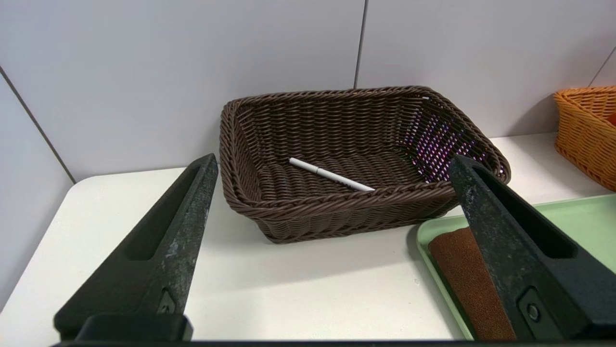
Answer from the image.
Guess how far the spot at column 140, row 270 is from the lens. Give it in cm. ~7cm
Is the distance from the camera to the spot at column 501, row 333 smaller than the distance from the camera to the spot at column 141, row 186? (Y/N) Y
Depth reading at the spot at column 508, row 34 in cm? ~42cm
